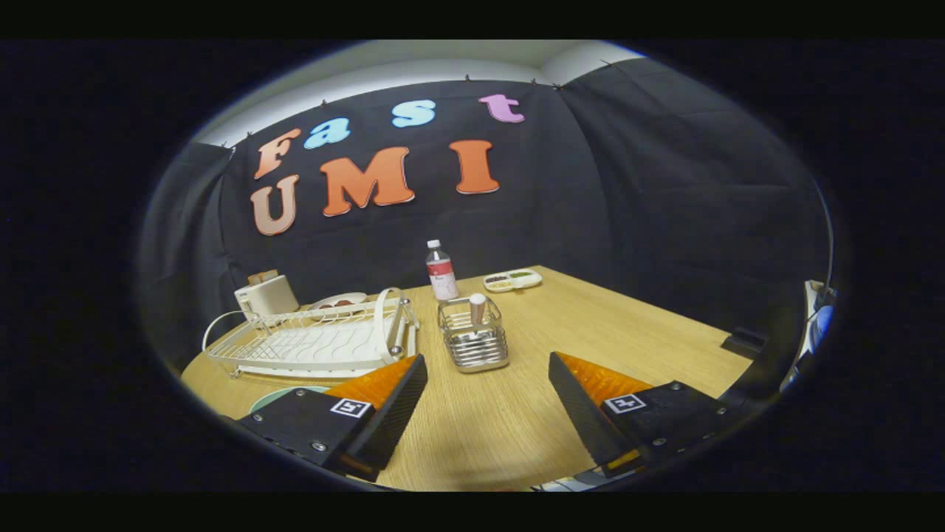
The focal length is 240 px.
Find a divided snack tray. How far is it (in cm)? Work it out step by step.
Location: (511, 278)
Opposite edges: (485, 285), (541, 275)
Apparent size = √((541 - 485)² + (285 - 275)²) = 57 px
True size ≈ 16.3 cm
Depth = focal length · true size / apparent size = 240 · 16.3 / 57 = 68.6 cm
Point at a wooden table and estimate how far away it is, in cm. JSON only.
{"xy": [605, 325], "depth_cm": 37.9}
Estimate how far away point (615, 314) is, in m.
0.411
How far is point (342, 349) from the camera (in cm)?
39.6
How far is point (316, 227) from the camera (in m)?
0.698
